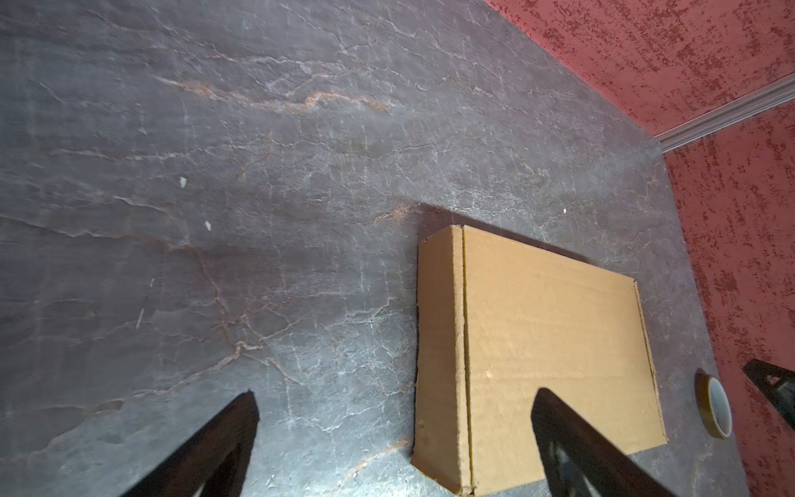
forward distance from the fingertips along the tool axis to the cardboard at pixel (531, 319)	0.114m
lateral move to align with the cardboard	Right by 0.113m
